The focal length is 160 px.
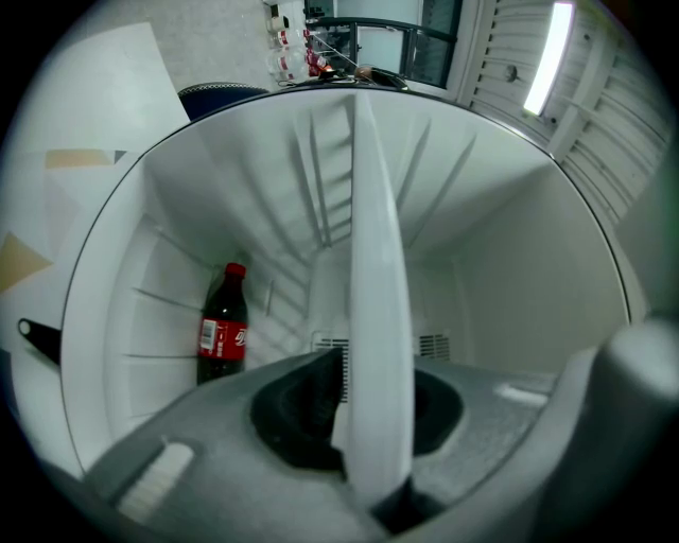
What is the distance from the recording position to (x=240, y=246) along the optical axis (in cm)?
22.6

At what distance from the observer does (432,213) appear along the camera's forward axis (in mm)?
174

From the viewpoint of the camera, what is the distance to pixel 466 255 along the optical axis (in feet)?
0.752

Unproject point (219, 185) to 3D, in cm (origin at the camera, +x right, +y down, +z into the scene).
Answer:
(-12.9, -8.8, 12.9)

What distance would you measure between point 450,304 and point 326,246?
227 millimetres

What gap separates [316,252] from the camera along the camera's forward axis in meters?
0.255

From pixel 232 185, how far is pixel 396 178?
16.3 centimetres

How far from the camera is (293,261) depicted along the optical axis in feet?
0.847

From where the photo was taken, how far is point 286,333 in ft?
0.710

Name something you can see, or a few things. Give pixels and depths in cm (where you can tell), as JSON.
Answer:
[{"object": "cola bottle", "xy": [223, 337], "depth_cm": 15.9}, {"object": "shelf", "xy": [373, 265]}]

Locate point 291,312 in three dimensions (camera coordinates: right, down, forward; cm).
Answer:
(-7.9, 6.4, 22.9)

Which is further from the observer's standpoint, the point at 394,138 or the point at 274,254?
the point at 274,254

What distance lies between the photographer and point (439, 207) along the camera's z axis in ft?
0.534

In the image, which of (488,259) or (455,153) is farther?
(488,259)

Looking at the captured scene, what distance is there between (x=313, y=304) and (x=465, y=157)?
25.4 cm

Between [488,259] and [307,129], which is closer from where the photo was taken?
[307,129]

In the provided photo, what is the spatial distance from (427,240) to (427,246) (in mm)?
18

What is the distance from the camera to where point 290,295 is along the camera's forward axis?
23.8 cm
